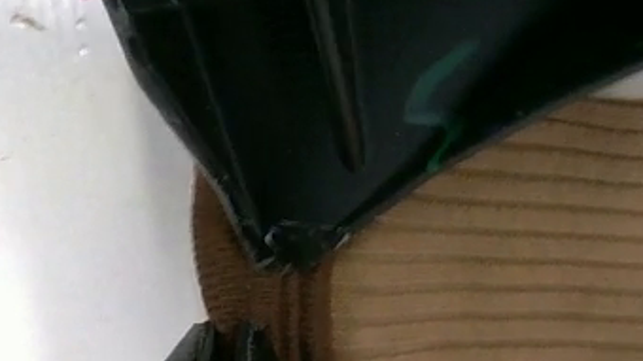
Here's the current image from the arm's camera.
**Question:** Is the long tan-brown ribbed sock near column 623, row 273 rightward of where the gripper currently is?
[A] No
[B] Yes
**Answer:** B

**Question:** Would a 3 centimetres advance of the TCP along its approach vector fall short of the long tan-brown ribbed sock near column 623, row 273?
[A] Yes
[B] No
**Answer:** B

